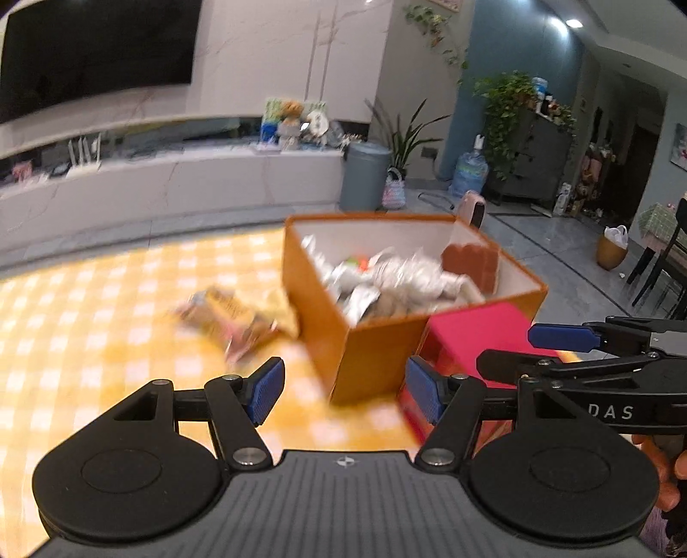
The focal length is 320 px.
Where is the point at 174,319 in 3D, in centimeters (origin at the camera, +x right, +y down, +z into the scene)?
(-21.1, 4.1, 35.4)

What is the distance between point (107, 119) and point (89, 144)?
156 mm

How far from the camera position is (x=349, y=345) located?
0.251 m

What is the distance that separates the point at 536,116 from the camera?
1.979 metres

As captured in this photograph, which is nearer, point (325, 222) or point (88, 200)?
point (325, 222)

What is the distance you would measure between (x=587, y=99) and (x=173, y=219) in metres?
4.333

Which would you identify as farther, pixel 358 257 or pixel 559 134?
pixel 559 134

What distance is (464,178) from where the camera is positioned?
2.235m

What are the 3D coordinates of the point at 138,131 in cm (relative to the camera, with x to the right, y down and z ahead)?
(-107.8, -80.2, 126.7)

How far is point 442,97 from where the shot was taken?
6.374 ft

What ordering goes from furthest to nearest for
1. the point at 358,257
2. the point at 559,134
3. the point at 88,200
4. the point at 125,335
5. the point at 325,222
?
the point at 559,134 > the point at 88,200 > the point at 358,257 > the point at 325,222 > the point at 125,335

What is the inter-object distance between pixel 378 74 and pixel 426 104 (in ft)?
1.440

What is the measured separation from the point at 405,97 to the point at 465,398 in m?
2.201

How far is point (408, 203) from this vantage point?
2005 mm

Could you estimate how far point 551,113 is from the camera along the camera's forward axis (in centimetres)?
214.3

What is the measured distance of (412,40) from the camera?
159.6cm

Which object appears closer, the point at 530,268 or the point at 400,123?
the point at 530,268

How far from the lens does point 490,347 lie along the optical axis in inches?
9.51

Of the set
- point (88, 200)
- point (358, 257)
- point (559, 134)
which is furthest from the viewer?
point (559, 134)

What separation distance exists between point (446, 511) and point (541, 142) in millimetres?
2989

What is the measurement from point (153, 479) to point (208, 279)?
421mm

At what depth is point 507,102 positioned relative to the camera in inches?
76.82

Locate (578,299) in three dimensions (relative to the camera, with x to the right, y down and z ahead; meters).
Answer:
(1.221, 0.070, 1.366)
